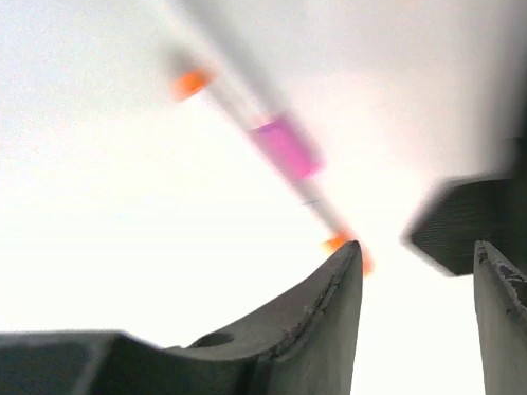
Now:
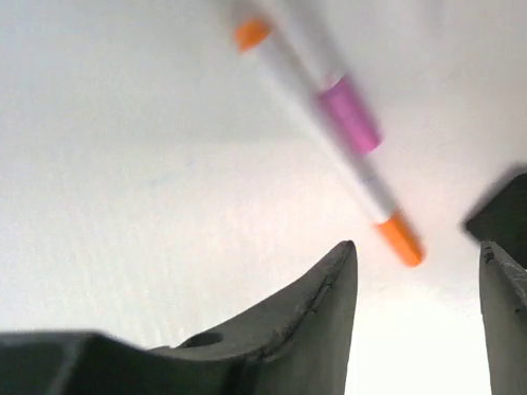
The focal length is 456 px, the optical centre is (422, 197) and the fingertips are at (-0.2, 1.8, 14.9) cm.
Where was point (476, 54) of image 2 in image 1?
[399, 85]
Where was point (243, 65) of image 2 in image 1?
[190, 109]
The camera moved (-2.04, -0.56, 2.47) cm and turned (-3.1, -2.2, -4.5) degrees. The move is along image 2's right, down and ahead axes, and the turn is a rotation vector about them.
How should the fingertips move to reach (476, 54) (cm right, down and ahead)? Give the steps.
Same point in image 1: (399, 85)
Lens distortion: small
Without the rotation = (399, 85) rotated by (3.1, 2.2, 4.5) degrees = (426, 58)
Disparity in x = 426 - 476 = -50 px
Pixels from centre = 426 - 422 = 4 px
Depth = (focal length × move right - pixels from centre × move ahead) / disparity = (456 × (-2.04) - 4 × 2.47) / (-50) = (-930.24 - 9.88) / (-50) = -940.12 / (-50) = 18.8 cm
Right of the camera = (x - centre x) × depth / focal length = (476 - 422) × 18.8 / 456 = 2.2 cm
Down from the camera = (y - centre y) × depth / focal length = (54 - 197) × 18.8 / 456 = -5.9 cm
From the fingertips = (right, down, depth) - fingertips = (2.2, -5.9, 18.8) - (-0.2, 1.8, 14.9) = (2.4, -7.7, 3.9) cm
Is that point where the fingertips would close? no
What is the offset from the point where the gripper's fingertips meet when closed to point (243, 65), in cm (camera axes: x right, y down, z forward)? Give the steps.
Same point in image 1: (190, 109)
Lens distortion: small
Without the rotation = (190, 109) rotated by (3.1, 2.2, 4.5) degrees = (217, 68)
Disparity in x = 217 - 243 = -26 px
Pixels from centre = 217 - 422 = -205 px
Depth = (focal length × move right - pixels from centre × move ahead) / disparity = (456 × (-2.04) - (-205) × 2.47) / (-26) = (-930.24 - (-506.35)) / (-26) = -423.89 / (-26) = 16.3 cm
Right of the camera = (x - centre x) × depth / focal length = (243 - 422) × 16.3 / 456 = -6.4 cm
Down from the camera = (y - centre y) × depth / focal length = (65 - 197) × 16.3 / 456 = -4.7 cm
From the fingertips = (right, down, depth) - fingertips = (-6.4, -4.7, 16.3) - (-0.2, 1.8, 14.9) = (-6.2, -6.5, 1.4) cm
Is that point where the fingertips would close? no
